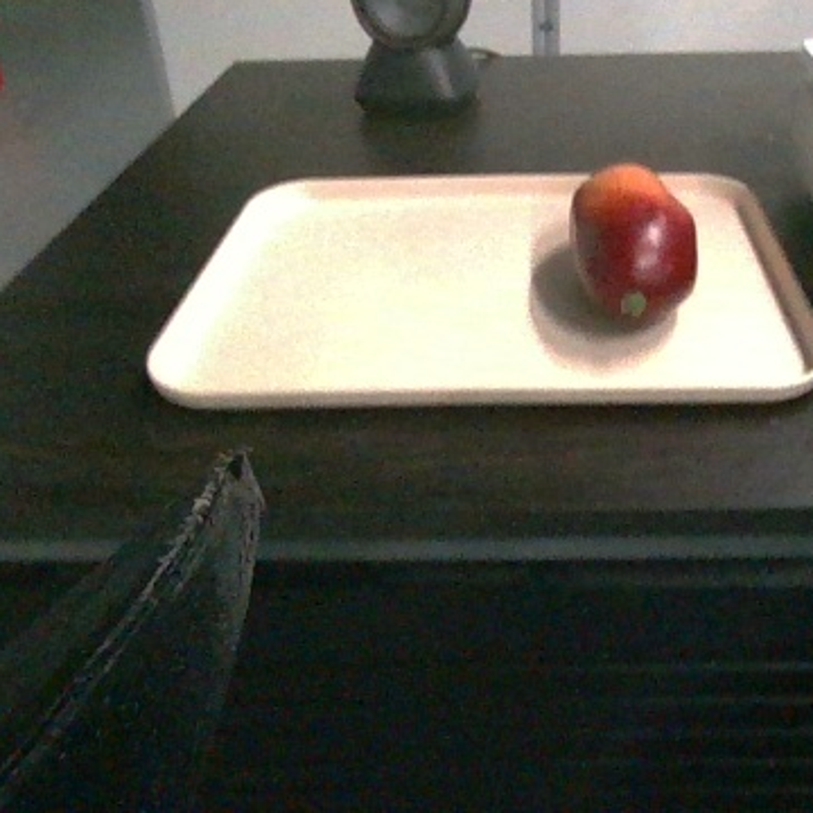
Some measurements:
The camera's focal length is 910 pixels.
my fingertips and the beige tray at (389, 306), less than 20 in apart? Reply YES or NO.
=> YES
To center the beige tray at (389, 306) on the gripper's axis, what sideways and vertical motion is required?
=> 3.3 in left, then 6.7 in down
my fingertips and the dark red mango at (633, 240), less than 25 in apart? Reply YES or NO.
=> YES
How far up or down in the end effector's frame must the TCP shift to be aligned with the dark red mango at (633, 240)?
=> 4.7 in down
